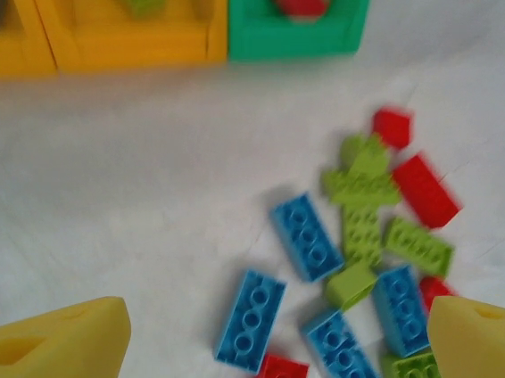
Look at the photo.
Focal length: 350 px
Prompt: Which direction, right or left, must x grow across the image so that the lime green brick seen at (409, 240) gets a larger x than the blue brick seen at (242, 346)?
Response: right

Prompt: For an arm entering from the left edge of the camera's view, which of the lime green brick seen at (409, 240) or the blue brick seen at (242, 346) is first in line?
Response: the blue brick

